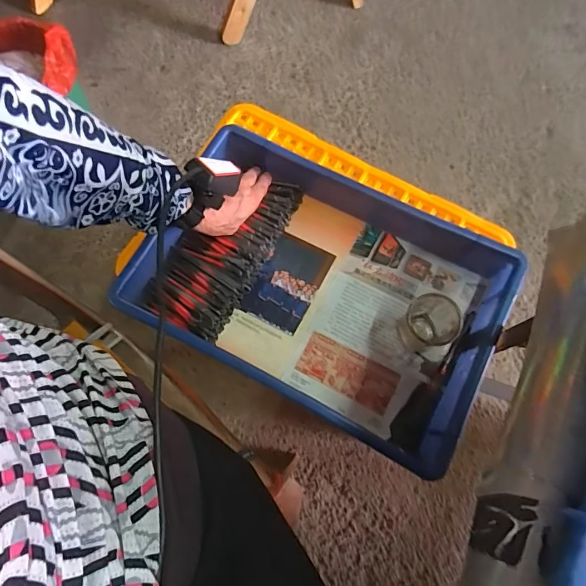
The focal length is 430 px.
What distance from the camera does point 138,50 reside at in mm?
1054

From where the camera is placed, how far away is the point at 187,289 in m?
0.548

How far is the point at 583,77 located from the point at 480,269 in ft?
2.478

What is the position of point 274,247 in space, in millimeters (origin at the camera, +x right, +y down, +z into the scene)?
(-25, -63, 590)

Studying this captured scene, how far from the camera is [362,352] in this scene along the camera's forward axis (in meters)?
0.551

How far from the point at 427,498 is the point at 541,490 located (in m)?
0.559

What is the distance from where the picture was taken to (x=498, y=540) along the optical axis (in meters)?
0.247

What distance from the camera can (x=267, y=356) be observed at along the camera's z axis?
0.548 meters

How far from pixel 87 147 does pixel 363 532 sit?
0.718 meters

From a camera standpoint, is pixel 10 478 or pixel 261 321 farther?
pixel 261 321

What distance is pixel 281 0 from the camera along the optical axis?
3.500ft

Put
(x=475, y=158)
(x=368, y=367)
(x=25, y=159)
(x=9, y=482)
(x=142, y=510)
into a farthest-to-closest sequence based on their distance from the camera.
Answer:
(x=475, y=158) > (x=368, y=367) > (x=25, y=159) > (x=142, y=510) > (x=9, y=482)

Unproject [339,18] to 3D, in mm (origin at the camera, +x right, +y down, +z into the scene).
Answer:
(115, -677, 1054)

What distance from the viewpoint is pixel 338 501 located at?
2.456 ft

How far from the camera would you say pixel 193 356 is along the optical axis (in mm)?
822

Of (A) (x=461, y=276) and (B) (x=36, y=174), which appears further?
(A) (x=461, y=276)

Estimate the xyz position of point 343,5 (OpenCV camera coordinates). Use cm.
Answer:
(12.6, -71.4, 106.0)

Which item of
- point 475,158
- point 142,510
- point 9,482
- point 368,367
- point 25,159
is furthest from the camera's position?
point 475,158

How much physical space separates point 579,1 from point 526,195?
0.574 m

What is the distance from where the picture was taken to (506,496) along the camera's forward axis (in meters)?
0.257

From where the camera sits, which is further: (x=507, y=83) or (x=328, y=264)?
(x=507, y=83)

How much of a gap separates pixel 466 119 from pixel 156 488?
3.233 ft

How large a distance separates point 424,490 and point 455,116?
78.4 cm
